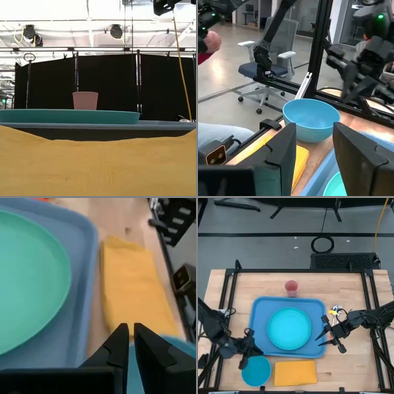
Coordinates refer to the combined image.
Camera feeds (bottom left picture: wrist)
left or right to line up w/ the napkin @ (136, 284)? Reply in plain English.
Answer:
Relative to the gripper, the napkin @ (136, 284) is on the right.
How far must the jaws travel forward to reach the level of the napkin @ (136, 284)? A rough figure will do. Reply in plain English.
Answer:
To be level with the napkin @ (136, 284), the gripper must still advance 9 in.
